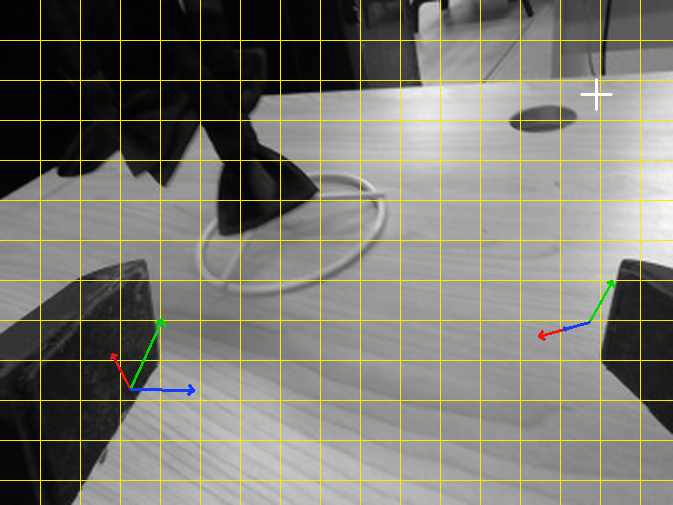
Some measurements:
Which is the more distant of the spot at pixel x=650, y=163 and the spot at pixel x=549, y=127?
The spot at pixel x=549, y=127
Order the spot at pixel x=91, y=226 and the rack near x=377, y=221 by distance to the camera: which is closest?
The rack near x=377, y=221
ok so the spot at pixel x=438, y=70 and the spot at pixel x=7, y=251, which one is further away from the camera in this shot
The spot at pixel x=438, y=70
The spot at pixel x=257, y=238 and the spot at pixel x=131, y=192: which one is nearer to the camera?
The spot at pixel x=257, y=238
